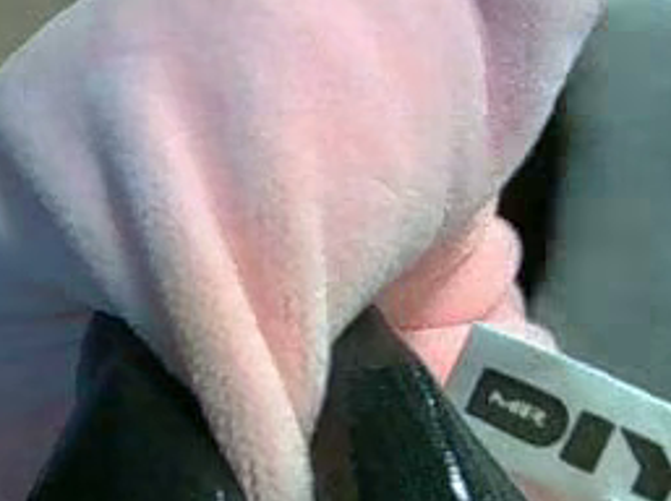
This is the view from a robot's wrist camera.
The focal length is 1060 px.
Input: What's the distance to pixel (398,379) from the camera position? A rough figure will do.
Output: 7 cm or so.
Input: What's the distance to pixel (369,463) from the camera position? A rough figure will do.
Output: 7 cm or so.
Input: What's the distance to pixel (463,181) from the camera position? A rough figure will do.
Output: 9 cm or so.
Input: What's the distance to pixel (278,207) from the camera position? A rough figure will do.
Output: 8 cm or so.
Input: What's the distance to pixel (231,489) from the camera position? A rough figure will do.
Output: 7 cm or so.
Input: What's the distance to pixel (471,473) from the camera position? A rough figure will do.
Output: 7 cm or so.
